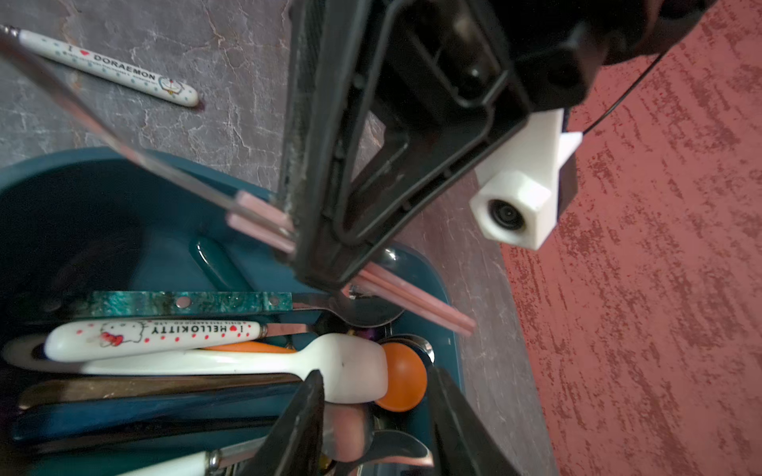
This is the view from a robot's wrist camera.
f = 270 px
What's the horizontal offset of the orange spoon at (408, 380) from the tool tip in this view? Roughly is fine. Reply in plain English.
Lining my fingers up with the orange spoon at (408, 380) takes a sideways move of 22 millimeters to the right.
Give the along-axis distance from the fingertip plane to the orange spoon at (408, 380). Roughly is fine. Reply in plain English.
Depth-wise, along the approach, the orange spoon at (408, 380) lies in front of the fingers by 61 millimeters.
